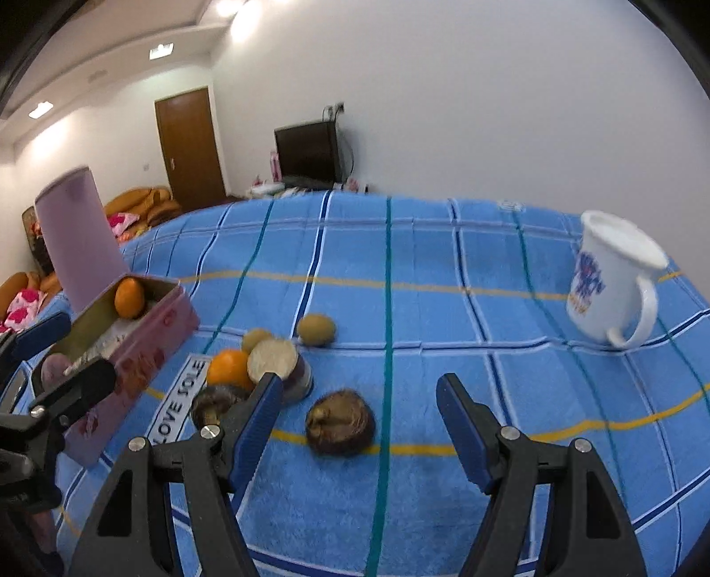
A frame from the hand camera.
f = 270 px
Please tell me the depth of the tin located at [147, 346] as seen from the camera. 178 millimetres
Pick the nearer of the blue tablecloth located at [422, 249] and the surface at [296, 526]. the surface at [296, 526]
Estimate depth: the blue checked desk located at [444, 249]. 274 millimetres
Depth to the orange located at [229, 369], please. 156 millimetres
